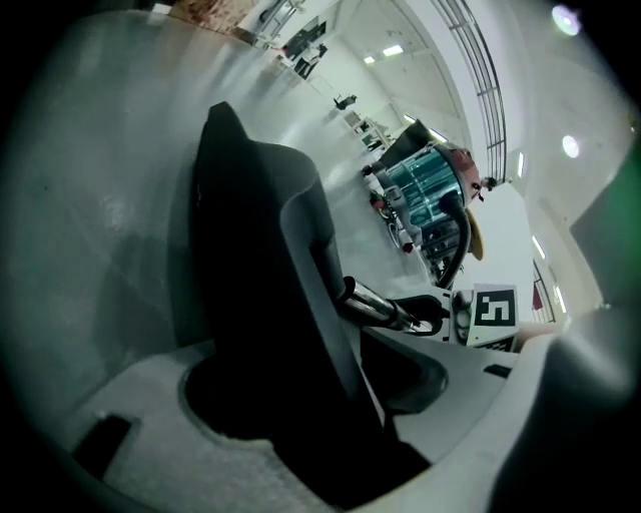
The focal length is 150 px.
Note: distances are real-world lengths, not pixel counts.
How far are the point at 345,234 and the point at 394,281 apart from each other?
0.731ft

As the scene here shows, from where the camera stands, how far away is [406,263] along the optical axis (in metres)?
0.60

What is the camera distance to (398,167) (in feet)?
1.70

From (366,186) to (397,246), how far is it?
11.07 inches

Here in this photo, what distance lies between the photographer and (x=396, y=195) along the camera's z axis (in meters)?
0.47

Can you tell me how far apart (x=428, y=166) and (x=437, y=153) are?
67mm

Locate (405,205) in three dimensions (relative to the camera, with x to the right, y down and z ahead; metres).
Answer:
(0.309, -0.184, 0.502)

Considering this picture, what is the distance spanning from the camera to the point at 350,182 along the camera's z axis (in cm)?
44.0

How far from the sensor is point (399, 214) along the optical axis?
1.741 ft

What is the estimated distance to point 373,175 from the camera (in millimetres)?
765

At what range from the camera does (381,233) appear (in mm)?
460

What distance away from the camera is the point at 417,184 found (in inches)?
18.77

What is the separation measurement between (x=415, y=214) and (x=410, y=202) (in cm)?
5.4

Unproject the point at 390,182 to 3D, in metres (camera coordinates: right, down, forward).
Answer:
(0.268, -0.284, 0.526)

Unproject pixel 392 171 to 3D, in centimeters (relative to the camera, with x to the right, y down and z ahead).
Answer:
(28.5, -33.7, 53.0)

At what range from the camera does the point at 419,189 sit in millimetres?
478
